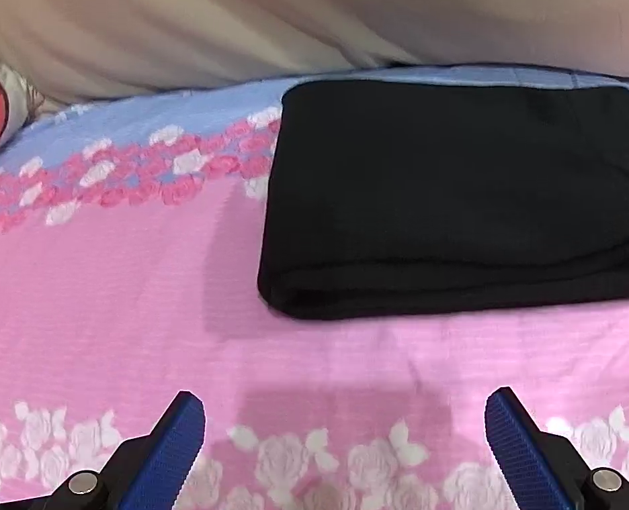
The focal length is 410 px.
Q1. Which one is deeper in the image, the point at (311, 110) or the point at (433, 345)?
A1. point at (311, 110)

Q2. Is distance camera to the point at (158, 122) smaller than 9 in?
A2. No.

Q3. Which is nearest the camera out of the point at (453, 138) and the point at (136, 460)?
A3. point at (136, 460)

